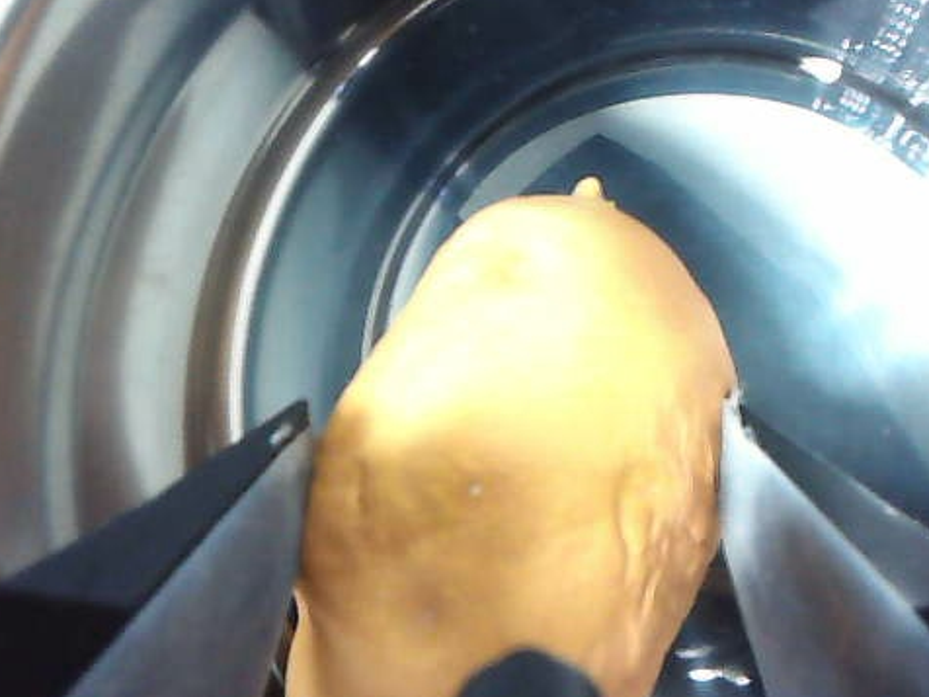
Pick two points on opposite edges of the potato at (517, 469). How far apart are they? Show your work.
Physical size ~ 6.6 cm
Opposite edges: (496, 659), (548, 196)
Apparent size = sqrt((548 - 496)**2 + (659 - 196)**2) = 466 px
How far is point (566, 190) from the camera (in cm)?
21.2
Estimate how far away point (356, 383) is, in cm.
12.6
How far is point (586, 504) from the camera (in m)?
0.111
